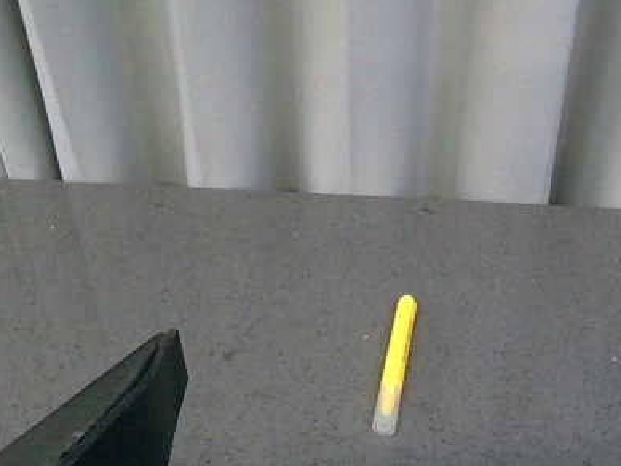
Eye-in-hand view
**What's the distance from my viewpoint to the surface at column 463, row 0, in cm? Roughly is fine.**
57 centimeters

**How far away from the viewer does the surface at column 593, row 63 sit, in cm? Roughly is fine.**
60 centimeters

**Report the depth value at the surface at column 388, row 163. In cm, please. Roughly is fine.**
66 centimeters

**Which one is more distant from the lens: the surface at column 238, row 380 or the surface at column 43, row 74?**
the surface at column 43, row 74

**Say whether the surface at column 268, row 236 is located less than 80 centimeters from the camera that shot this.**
yes

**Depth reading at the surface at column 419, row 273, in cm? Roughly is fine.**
56 centimeters

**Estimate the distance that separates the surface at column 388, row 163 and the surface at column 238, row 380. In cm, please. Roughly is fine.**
30 centimeters

